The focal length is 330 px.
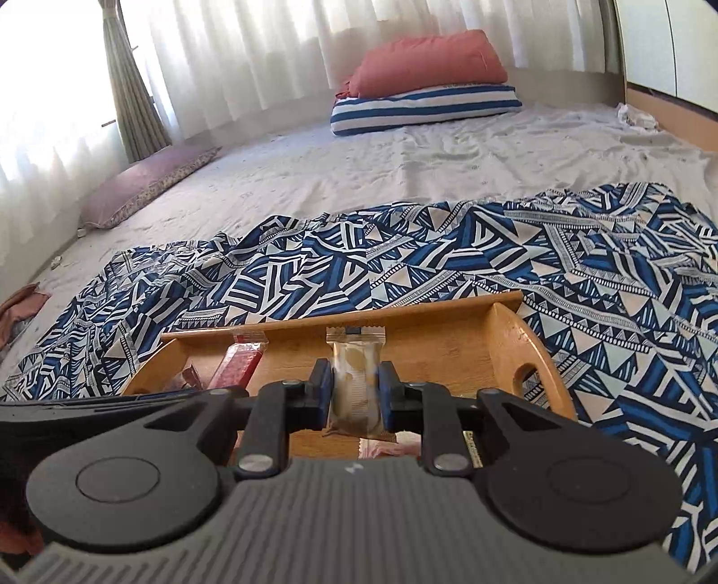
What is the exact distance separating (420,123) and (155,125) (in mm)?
1295

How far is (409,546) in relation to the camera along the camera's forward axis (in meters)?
0.037

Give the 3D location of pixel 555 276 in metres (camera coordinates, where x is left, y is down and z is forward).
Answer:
(-0.213, -0.012, 0.312)

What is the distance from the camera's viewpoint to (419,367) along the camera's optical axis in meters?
0.260

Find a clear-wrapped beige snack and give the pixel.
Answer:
[354,382]

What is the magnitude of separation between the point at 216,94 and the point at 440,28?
1.059 meters

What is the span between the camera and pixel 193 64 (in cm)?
119.9

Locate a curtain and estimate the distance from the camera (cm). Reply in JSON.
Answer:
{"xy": [130, 89], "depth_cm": 113.9}

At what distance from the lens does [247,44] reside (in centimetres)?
115.4

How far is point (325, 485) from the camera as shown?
5.1 cm

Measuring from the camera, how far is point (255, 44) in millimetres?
1158

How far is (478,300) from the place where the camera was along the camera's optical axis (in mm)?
280

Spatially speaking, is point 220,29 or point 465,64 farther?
point 220,29

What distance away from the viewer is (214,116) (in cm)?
138.1

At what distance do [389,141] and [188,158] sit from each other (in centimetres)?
94.6

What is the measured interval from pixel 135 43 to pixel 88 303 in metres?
1.555

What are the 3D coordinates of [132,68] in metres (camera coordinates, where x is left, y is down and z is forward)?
(1.098, -1.069, 1.101)

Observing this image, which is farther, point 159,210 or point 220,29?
point 220,29

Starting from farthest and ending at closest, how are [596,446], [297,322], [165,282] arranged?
[165,282]
[297,322]
[596,446]
